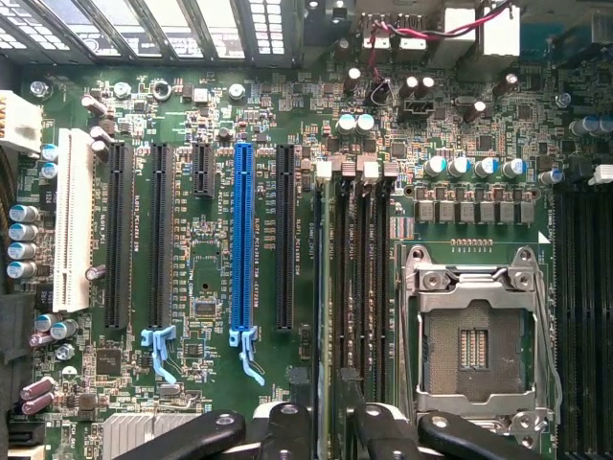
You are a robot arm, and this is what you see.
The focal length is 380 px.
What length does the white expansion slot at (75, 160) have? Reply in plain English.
The estimated length of the white expansion slot at (75, 160) is 8.5 cm.
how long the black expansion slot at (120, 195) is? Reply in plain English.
The longest side of the black expansion slot at (120, 195) is approximately 8.8 cm.
